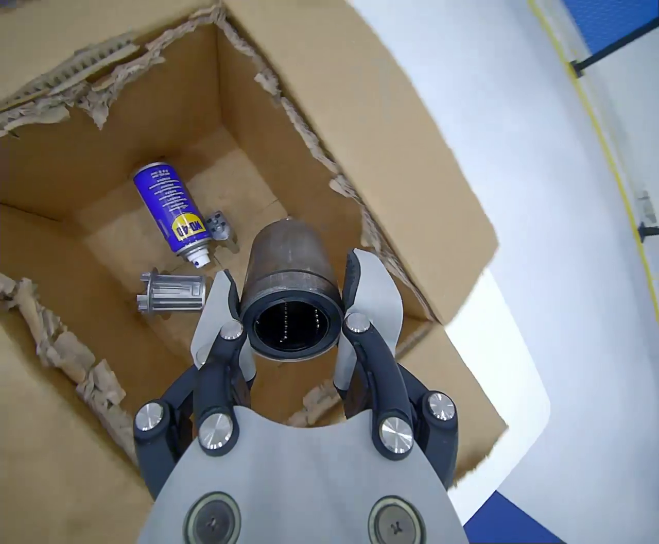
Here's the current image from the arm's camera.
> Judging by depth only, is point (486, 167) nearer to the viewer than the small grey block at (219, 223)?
no
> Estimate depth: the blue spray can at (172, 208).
0.26 m
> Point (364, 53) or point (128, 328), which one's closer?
point (364, 53)
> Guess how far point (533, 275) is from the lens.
1.37 m
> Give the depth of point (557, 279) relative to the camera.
1.42 m
